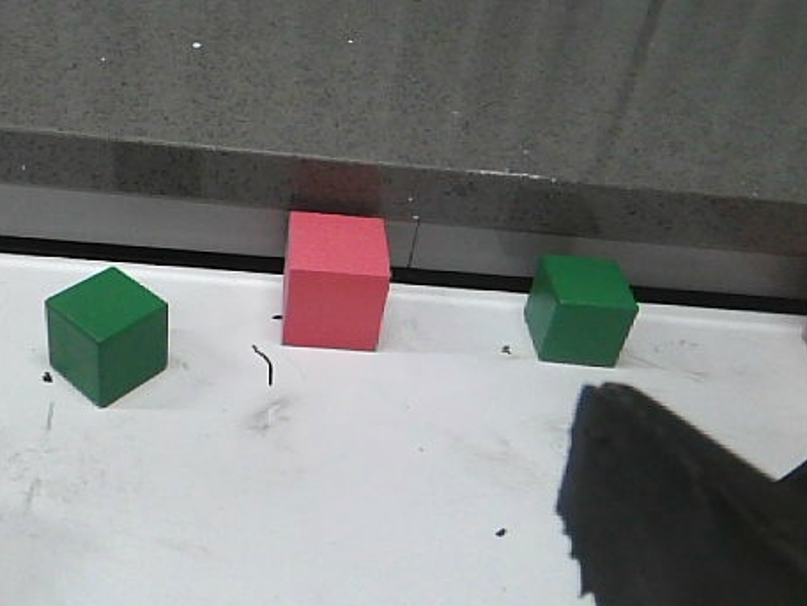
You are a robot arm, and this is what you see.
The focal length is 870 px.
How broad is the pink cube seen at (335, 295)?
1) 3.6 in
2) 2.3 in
2) 2.3 in
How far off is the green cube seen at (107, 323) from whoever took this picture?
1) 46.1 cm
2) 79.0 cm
1) 46.1 cm
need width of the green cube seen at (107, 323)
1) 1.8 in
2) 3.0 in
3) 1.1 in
2) 3.0 in
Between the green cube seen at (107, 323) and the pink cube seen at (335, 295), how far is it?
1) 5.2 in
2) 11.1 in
1) 5.2 in
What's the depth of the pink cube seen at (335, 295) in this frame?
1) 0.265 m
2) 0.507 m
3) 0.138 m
2) 0.507 m
